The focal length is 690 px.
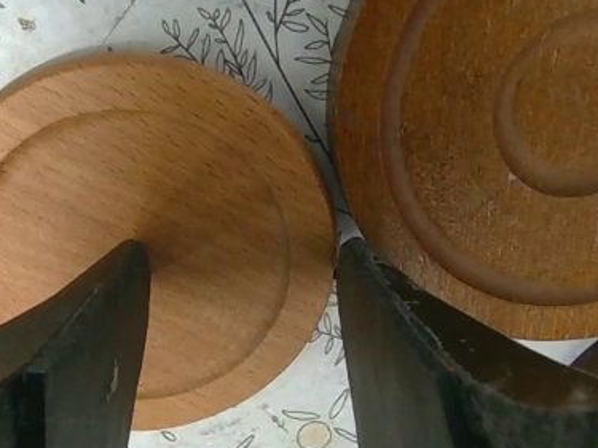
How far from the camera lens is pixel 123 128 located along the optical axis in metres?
0.139

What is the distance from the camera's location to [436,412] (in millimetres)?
75

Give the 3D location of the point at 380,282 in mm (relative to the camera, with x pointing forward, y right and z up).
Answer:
(115, 13, -9)

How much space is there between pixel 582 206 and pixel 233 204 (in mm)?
78

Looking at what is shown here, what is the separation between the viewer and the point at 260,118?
14.0 cm

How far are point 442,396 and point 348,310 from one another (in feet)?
0.209

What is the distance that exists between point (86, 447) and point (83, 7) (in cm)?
8.6

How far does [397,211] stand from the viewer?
15.1cm

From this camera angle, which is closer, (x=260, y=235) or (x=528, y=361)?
(x=528, y=361)

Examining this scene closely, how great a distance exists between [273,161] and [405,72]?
0.107ft

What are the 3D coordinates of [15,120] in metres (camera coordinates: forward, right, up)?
(0.134, -0.057, 0.021)

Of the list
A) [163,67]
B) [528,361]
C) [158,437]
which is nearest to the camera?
[528,361]

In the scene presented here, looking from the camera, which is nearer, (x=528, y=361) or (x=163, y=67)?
(x=528, y=361)

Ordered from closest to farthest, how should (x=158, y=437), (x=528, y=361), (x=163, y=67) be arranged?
(x=528, y=361), (x=163, y=67), (x=158, y=437)

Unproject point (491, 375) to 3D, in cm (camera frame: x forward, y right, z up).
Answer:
(7.9, 2.1, -1.7)

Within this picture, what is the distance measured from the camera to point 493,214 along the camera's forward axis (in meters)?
0.156

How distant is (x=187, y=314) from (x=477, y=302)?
0.216ft

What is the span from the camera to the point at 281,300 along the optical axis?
0.523 feet

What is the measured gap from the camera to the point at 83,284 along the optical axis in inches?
4.41

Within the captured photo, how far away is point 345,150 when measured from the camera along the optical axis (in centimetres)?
14.3

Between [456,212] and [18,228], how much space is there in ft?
0.312

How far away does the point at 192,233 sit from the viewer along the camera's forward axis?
151 millimetres

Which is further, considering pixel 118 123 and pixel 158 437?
pixel 158 437
